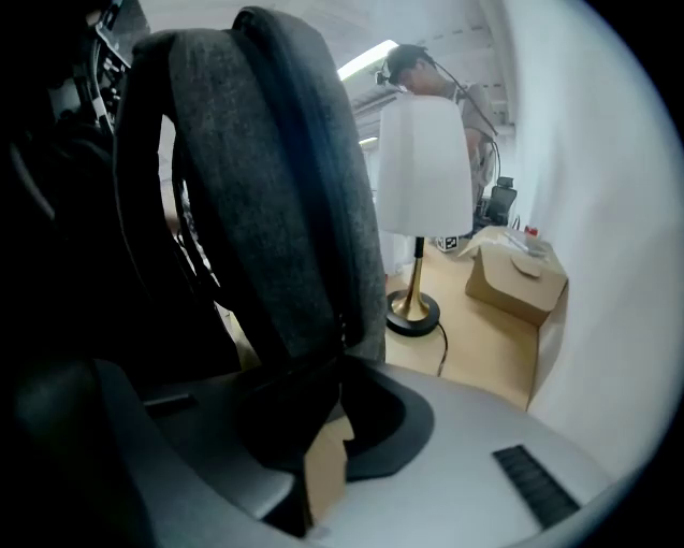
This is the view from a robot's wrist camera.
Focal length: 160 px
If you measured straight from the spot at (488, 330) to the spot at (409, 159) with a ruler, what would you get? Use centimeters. about 36.8 cm
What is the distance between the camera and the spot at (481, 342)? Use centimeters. about 25.5 cm
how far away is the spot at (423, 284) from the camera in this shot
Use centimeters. about 43.2 cm
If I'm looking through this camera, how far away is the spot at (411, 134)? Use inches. about 5.8 in
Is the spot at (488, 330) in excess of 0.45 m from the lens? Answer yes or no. no
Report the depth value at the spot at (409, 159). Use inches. about 6.3 in
